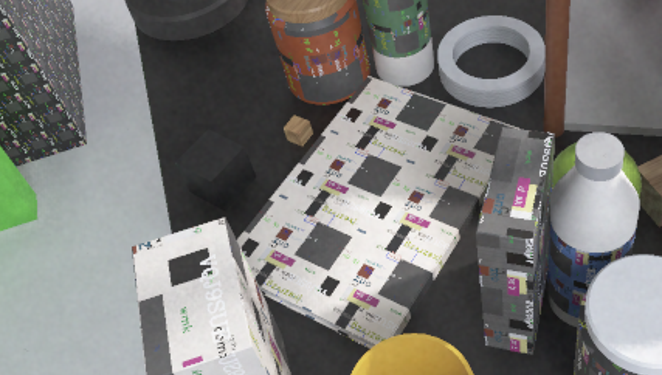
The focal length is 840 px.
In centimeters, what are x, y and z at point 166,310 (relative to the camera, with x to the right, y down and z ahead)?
(-9.9, 7.4, 52.3)

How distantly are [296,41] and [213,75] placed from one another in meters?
0.158

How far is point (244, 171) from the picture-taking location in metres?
0.775

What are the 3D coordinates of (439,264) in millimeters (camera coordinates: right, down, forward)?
(90, 63, 690)

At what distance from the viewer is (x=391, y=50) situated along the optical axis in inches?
31.28

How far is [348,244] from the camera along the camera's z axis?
0.713m

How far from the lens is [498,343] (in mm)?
639

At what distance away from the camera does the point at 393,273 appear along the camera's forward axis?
68.8cm

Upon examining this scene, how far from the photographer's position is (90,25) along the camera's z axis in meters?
2.412

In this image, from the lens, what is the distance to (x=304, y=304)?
686mm

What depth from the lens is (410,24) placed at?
769 mm

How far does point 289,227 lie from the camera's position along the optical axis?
735 mm

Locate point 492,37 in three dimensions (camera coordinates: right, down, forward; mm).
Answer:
(165, -153, 842)
